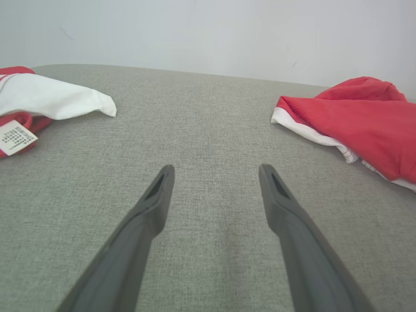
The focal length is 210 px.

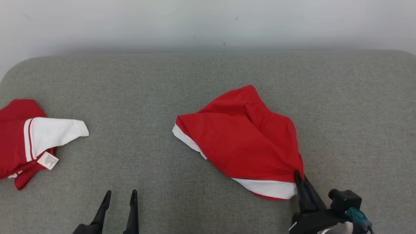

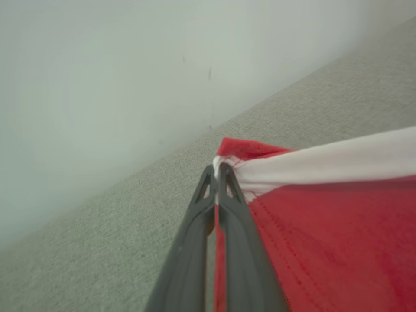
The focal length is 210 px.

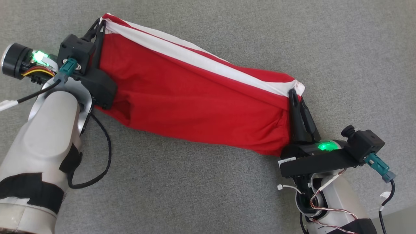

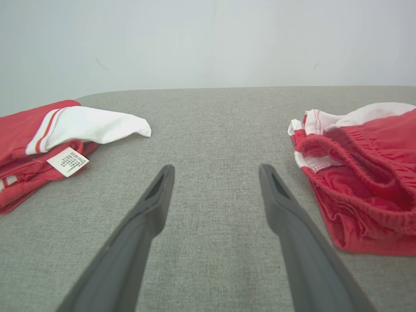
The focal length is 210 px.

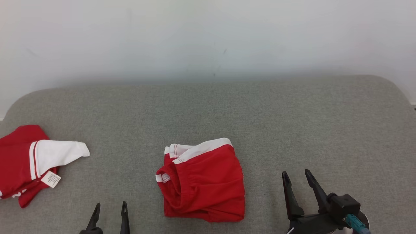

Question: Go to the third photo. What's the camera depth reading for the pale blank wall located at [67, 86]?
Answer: That's 28.8 cm.

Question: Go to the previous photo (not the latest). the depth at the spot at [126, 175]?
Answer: 22.7 cm from the camera.

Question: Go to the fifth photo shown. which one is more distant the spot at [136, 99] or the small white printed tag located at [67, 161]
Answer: The spot at [136, 99], it's more distant.

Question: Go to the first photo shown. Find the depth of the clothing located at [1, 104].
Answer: Roughly 19.5 cm.

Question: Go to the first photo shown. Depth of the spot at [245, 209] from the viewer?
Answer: About 17.2 cm.

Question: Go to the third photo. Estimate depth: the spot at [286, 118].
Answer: Close to 20.6 cm.

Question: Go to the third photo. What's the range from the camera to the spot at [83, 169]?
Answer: It's about 34.8 cm away.

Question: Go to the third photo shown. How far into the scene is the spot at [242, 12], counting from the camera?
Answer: It's 33.7 cm away.

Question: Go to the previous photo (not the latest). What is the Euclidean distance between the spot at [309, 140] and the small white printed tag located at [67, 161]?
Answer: Just about 24.7 cm.

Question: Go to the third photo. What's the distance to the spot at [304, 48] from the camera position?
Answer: I'd estimate 41.8 cm.

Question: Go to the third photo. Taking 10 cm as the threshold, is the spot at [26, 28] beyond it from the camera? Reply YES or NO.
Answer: YES

